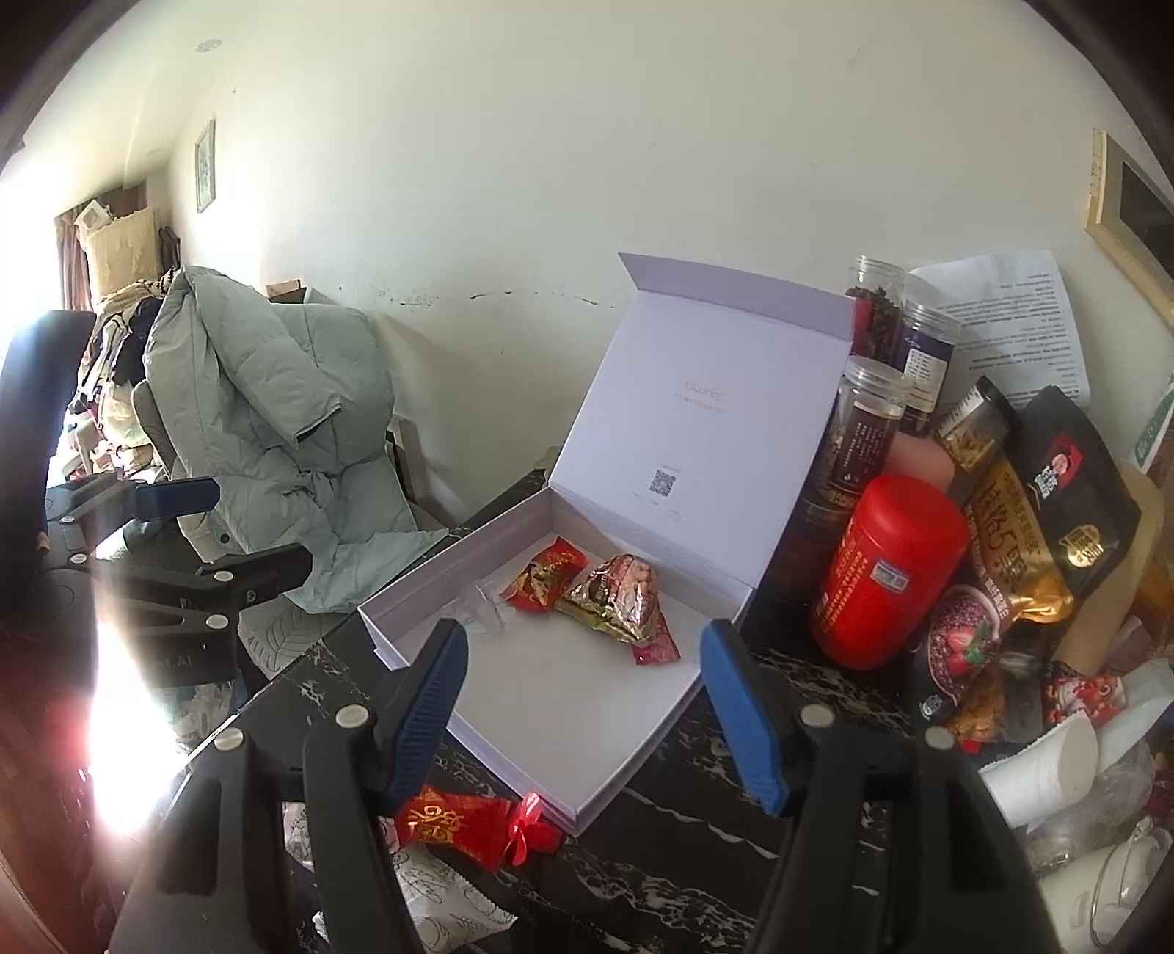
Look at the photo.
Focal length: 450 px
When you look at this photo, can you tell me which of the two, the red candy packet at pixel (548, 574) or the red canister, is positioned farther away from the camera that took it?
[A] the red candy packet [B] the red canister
A
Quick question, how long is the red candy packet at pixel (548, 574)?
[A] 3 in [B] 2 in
A
